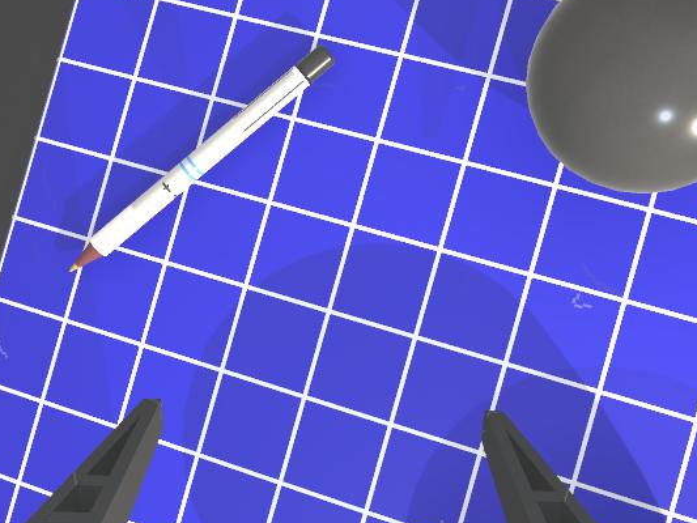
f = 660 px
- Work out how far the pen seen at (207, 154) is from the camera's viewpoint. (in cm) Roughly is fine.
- Estimated at 20cm.
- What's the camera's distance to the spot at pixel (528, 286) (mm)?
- 194mm, roughly.
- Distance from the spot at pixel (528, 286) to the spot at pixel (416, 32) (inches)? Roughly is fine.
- Around 3in.
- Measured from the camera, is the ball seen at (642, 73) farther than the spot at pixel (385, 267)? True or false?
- False
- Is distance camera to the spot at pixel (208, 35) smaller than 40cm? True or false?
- True
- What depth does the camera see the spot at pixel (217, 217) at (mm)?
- The spot at pixel (217, 217) sits about 204mm away.
